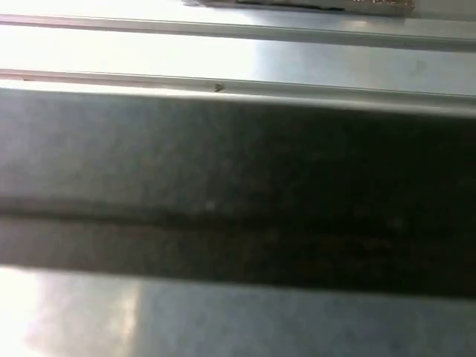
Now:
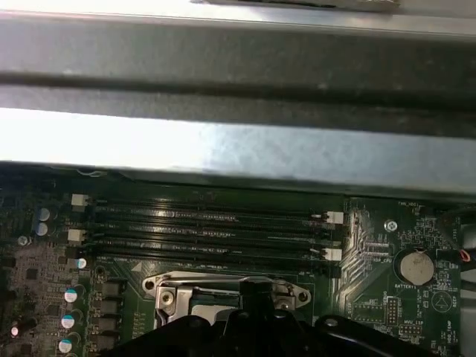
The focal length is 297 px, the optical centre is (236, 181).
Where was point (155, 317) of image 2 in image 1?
out of view
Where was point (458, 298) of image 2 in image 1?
out of view
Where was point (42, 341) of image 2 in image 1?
out of view
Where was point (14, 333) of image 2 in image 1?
out of view
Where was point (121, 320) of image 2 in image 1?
out of view
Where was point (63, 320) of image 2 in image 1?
out of view
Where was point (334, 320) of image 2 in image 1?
out of view
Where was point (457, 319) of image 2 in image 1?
out of view
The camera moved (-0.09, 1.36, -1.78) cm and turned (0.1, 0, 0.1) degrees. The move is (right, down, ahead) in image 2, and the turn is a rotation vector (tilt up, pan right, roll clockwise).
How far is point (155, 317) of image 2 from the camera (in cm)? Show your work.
In image 1: out of view, so can't triangulate
Depth ≈ 17.5 cm
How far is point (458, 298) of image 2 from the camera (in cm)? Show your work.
In image 1: out of view, so can't triangulate
Depth ≈ 17.8 cm
